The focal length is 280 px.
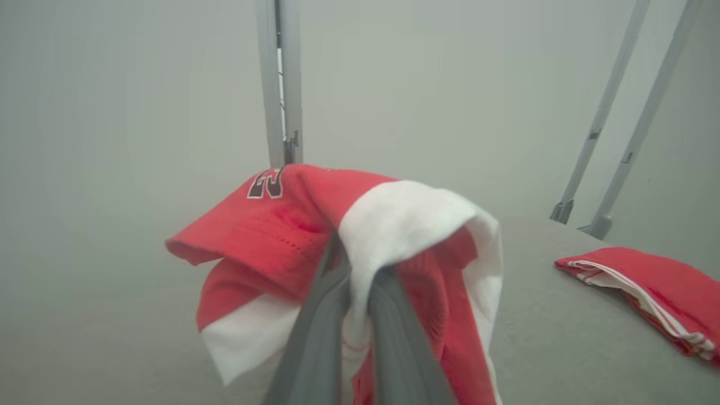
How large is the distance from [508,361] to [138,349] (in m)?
0.363

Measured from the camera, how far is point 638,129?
0.951 metres

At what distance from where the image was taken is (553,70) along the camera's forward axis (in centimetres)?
75.5

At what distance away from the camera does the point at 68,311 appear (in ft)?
0.982

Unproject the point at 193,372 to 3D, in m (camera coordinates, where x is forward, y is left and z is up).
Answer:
(0.240, 0.150, -0.140)

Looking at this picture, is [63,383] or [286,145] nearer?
[63,383]

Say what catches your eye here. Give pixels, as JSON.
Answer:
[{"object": "red garment", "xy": [280, 220]}]

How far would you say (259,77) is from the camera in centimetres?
50.9

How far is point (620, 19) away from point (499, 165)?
0.545 m

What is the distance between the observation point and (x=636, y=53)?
0.814m

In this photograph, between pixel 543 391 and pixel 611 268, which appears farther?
pixel 611 268

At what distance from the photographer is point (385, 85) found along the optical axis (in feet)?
2.006

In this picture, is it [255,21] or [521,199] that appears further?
[521,199]

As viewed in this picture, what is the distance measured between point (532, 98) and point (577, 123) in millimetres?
246

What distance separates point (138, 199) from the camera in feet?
1.676

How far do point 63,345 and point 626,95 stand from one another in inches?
56.64

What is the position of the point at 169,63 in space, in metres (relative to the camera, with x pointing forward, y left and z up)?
(0.444, 0.320, 0.253)

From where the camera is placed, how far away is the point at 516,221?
1.938 feet
